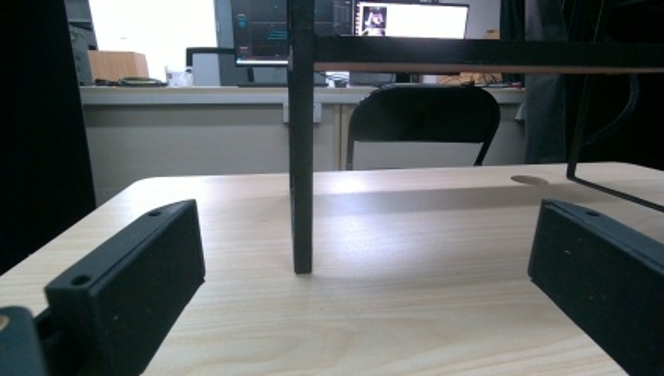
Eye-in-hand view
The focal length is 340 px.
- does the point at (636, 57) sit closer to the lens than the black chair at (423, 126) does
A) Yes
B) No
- A
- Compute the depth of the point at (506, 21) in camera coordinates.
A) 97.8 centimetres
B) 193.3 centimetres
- B
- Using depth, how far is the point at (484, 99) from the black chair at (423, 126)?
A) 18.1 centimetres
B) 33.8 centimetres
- A
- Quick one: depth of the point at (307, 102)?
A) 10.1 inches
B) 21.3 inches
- A
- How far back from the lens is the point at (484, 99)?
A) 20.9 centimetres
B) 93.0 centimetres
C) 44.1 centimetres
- B
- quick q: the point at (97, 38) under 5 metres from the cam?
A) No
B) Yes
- B
